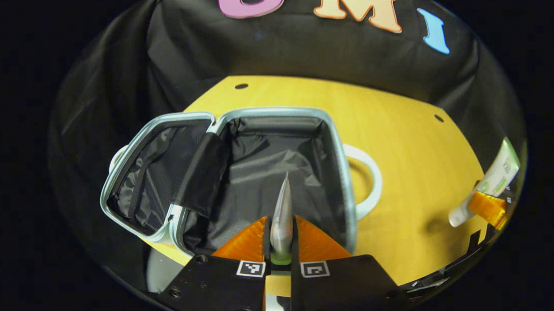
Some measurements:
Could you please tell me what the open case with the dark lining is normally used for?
It is normally used for storing and carrying belongings, such as when travelling.
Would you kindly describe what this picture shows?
A gripper with orange fingers holds a pointed silvery object over an open case on a yellow table, with a white and green tube to the right and colourful letters on a dark backdrop.
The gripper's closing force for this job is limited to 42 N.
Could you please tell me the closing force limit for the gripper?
42 N.
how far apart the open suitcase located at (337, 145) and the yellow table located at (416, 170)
Around 0.241 m.
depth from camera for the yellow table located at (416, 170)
Around 0.276 m.
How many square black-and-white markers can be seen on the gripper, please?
Two markers.
